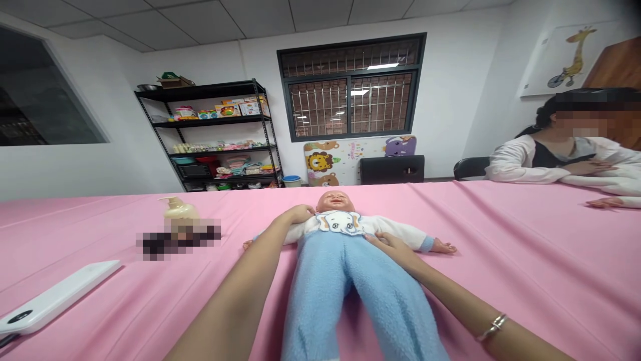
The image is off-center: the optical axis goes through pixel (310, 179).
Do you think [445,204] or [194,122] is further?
[194,122]

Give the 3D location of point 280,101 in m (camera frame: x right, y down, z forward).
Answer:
(-0.387, -1.357, 2.091)

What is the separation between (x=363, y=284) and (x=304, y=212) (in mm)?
223

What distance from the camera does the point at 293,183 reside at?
2.307m

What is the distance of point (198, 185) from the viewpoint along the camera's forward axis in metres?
2.874

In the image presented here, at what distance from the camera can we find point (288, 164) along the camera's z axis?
2.397 m

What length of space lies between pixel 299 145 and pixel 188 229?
6.607ft

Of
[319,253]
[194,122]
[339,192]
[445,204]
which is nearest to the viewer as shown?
[319,253]

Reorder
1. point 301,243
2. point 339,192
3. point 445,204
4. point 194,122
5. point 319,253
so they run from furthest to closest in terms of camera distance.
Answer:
point 194,122
point 445,204
point 339,192
point 301,243
point 319,253

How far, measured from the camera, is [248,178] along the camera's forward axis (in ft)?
7.807

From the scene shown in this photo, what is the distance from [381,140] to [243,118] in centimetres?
190.3

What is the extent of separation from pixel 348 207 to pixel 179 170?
3.032 metres

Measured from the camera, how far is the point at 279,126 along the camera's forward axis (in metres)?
2.191

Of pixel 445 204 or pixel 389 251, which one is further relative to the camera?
pixel 445 204

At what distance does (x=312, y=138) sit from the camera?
2181mm

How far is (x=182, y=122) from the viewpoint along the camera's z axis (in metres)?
2.120

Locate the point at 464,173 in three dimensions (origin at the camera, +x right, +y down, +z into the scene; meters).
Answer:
(1.166, -0.061, 1.204)

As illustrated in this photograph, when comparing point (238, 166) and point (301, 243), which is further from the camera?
point (238, 166)

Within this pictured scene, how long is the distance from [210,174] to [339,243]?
273.0 centimetres

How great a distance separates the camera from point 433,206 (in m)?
0.557

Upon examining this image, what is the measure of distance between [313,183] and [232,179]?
123.8 cm

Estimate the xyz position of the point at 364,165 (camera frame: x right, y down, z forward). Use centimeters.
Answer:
(82.3, -28.9, 240.3)

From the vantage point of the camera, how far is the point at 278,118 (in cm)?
211.9
